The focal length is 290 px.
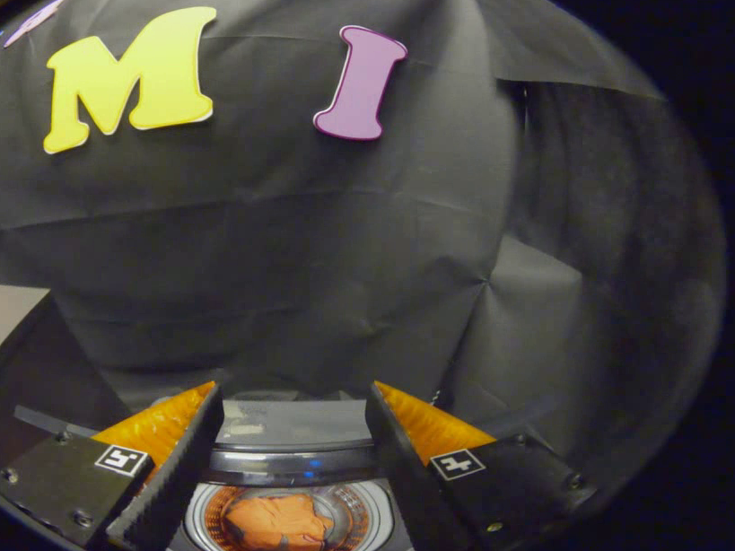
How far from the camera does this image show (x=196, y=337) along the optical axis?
637 mm

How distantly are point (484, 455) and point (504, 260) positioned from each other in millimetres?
582

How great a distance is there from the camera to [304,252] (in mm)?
614

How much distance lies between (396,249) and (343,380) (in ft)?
1.628

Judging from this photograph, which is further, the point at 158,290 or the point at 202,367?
the point at 202,367

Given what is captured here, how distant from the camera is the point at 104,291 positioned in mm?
455

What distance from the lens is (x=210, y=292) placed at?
1.894 ft

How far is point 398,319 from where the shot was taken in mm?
708

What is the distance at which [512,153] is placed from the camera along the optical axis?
486 mm

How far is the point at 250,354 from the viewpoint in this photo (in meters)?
0.742

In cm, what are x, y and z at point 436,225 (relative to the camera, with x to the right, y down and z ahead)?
(14.6, -11.6, 58.1)

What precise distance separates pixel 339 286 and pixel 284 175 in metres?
0.324

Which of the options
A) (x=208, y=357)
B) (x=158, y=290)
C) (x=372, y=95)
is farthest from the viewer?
(x=208, y=357)

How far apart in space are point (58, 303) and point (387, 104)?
95.3 cm

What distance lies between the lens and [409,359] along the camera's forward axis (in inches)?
28.40

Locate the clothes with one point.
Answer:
(278,525)

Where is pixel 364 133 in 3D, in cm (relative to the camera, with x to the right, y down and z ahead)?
(0.9, -31.3, 49.6)

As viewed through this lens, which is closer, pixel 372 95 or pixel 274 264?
pixel 372 95

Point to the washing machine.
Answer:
(295, 462)

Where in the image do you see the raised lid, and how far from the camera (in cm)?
(293, 423), 30.2 cm
